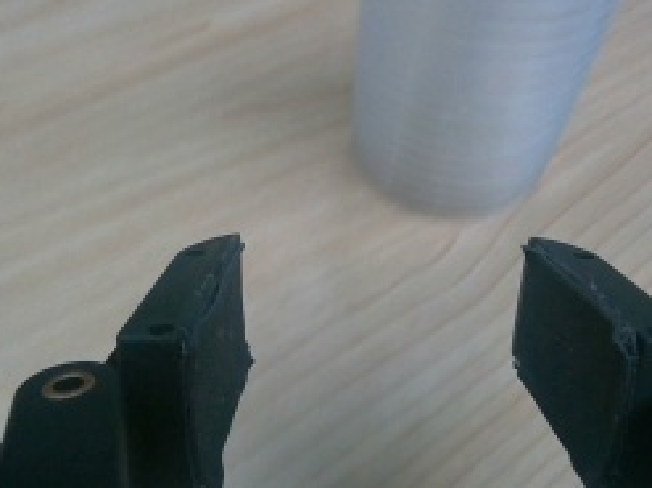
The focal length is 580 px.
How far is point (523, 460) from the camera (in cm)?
14.7
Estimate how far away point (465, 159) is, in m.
0.163
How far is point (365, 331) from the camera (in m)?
0.167
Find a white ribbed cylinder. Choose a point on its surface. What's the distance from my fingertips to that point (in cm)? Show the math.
Where the fingertips would meet: pixel (378, 302), depth ≈ 11.4 cm
White ribbed cylinder: pixel (484, 17), depth ≈ 12.8 cm
Forward = object depth - fingertip depth = 12.8 - 11.4 = 1.4 cm
Right of the fingertips ≈ 2.5 cm
Down from the fingertips ≈ -6.3 cm
Straight-line distance = √(forward² + right² + down²) = √(1.4² + 2.5² + (-6.3)²) = 6.9 cm
